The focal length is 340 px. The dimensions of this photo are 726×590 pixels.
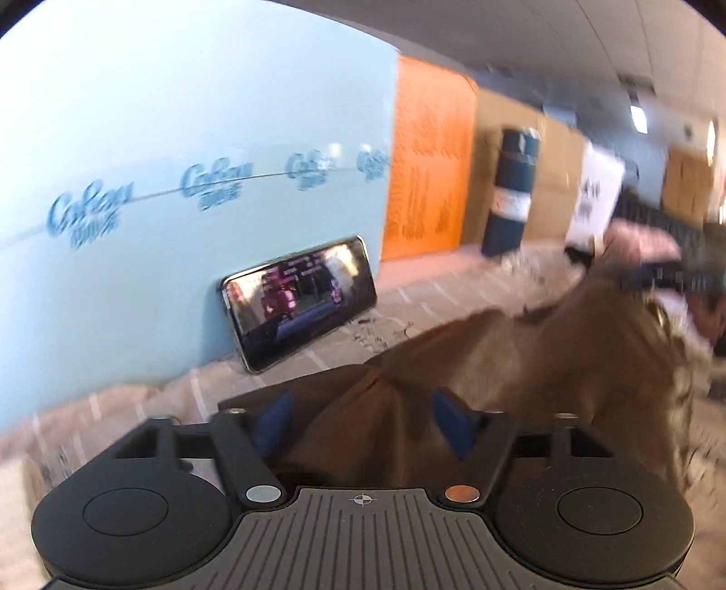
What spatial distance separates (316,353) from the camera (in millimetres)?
264

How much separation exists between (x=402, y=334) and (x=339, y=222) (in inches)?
4.57

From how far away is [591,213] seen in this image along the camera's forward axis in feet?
2.49

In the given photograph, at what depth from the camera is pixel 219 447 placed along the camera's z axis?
0.07 meters

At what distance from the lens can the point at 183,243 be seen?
0.619 ft

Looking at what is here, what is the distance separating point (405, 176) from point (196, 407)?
364mm

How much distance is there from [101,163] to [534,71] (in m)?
6.00

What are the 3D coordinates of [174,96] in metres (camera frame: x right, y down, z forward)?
(-0.110, -0.124, 0.143)

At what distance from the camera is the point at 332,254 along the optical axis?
29.6cm

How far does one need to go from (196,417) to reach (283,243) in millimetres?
146

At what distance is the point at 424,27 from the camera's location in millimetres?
3140

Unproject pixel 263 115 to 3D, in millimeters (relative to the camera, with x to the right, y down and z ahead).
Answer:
(-69, -135, 197)

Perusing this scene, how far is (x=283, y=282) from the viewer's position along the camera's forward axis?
25.7 cm

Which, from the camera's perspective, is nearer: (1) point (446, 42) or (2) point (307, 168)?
(2) point (307, 168)

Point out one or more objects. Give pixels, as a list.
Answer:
- glossy brown leather garment [521, 363]

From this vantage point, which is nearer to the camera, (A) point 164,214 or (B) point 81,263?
(B) point 81,263

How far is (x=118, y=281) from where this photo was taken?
0.524 ft

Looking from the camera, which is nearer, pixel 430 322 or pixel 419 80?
pixel 430 322
